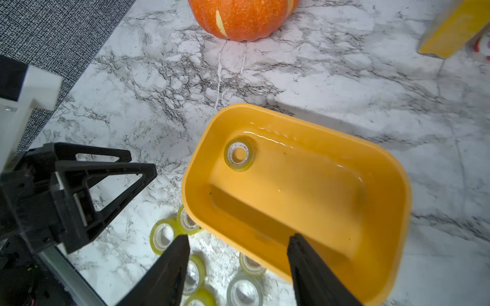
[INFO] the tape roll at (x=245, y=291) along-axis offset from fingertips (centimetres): 6.8
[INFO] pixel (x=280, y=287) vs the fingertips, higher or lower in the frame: lower
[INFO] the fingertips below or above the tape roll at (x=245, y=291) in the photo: above
